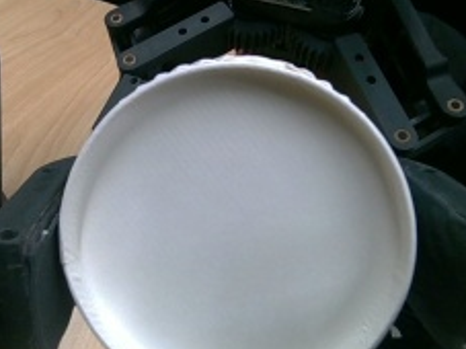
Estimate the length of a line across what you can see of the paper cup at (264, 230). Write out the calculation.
Actual span: about 6.1 cm
Endpoints: (60, 230), (413, 230)
Span in the image = 413 - 60 = 353 px
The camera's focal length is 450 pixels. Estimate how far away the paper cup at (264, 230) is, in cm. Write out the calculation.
Distance from the camera = focal length * actual span / span in the image = 450 * 6.1 / 353 = 7.8 cm
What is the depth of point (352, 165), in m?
0.077
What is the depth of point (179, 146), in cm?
7.9
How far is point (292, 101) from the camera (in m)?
0.076
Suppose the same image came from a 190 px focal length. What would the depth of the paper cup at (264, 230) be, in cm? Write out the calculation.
Distance from the camera = focal length * actual span / span in the image = 190 * 6.1 / 353 = 3.3 cm
